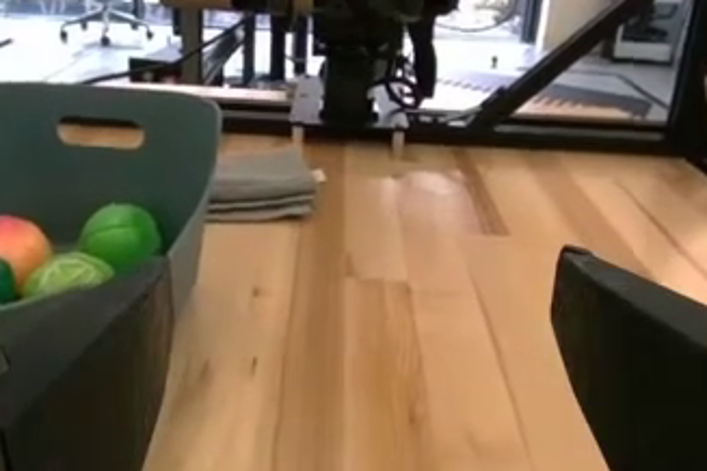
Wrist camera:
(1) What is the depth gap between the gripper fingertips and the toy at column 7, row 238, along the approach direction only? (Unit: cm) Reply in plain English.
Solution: To be level with the toy at column 7, row 238, the gripper must still advance 27 cm.
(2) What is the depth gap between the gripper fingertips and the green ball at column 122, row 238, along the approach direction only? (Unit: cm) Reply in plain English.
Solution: To be level with the green ball at column 122, row 238, the gripper must still advance 30 cm.
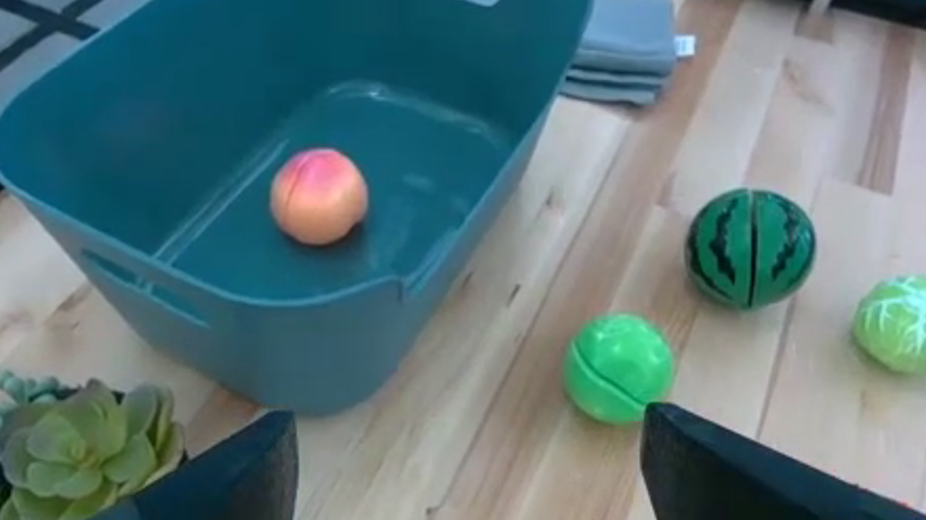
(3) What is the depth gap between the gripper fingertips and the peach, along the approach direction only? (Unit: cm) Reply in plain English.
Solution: To be level with the peach, the gripper must still advance 27 cm.
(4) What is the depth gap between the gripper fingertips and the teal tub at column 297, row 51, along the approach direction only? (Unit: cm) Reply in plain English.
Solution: To be level with the teal tub, the gripper must still advance 37 cm.
